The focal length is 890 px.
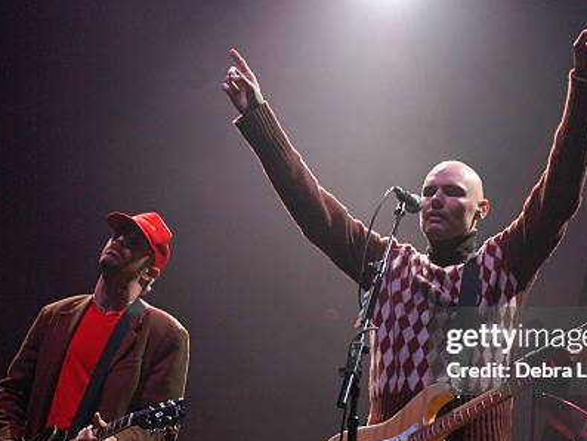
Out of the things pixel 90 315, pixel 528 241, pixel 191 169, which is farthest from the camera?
pixel 191 169

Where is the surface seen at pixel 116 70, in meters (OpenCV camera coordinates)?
(-1.10, -0.93, 5.64)

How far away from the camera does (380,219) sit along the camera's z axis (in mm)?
5103

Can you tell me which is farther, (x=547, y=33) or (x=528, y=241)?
(x=547, y=33)

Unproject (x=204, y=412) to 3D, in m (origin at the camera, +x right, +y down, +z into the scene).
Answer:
(-0.50, 1.08, 5.03)

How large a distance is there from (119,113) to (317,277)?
1604 mm

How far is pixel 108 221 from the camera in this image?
15.9 feet

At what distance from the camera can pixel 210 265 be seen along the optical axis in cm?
526

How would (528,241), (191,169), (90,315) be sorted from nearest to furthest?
1. (528,241)
2. (90,315)
3. (191,169)

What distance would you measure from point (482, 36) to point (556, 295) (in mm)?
1632

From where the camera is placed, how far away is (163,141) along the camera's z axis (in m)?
5.51

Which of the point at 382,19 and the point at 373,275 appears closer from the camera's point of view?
the point at 373,275

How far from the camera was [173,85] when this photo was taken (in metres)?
5.59

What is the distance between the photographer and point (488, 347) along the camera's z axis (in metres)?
3.11

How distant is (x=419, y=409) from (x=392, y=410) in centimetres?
15

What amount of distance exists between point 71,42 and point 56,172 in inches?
33.5

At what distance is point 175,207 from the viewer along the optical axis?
5355 millimetres

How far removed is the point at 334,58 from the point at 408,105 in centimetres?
58

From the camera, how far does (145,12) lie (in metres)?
5.73

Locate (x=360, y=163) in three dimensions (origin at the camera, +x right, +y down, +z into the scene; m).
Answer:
(0.40, -0.34, 5.34)

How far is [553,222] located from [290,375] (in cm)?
234

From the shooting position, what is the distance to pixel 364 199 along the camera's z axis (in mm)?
5238

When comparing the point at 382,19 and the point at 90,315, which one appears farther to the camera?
the point at 382,19
